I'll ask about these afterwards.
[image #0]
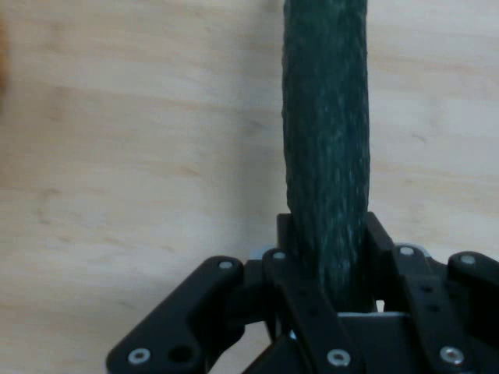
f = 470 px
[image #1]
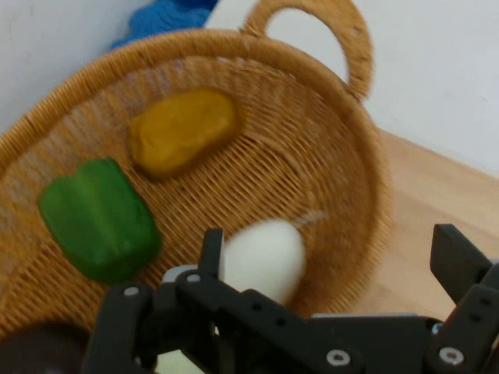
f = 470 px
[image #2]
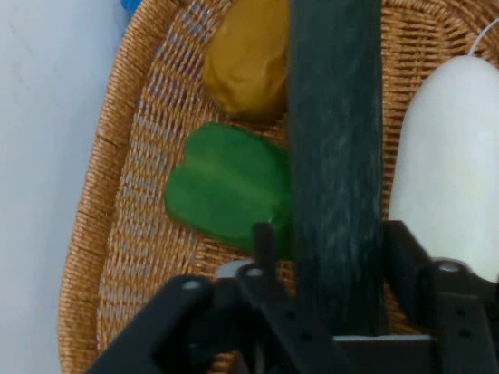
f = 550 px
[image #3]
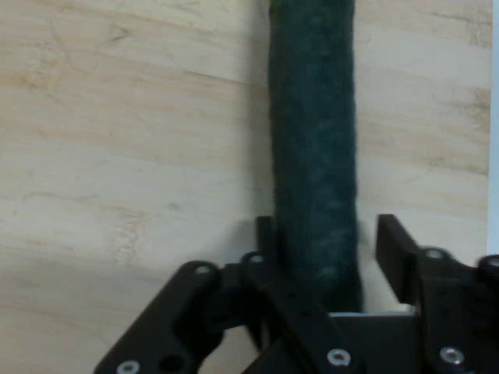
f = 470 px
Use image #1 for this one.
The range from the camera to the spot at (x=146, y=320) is one hundred twenty-six millimetres.
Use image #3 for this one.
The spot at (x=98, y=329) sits one hundred ninety-one millimetres from the camera.
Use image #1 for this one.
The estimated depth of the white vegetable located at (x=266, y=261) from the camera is two hundred eighty-nine millimetres.
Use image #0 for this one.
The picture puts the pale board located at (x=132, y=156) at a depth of two hundred eighty-six millimetres.
